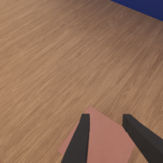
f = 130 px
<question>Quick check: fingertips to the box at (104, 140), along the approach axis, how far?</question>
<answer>8.8 cm or so.</answer>
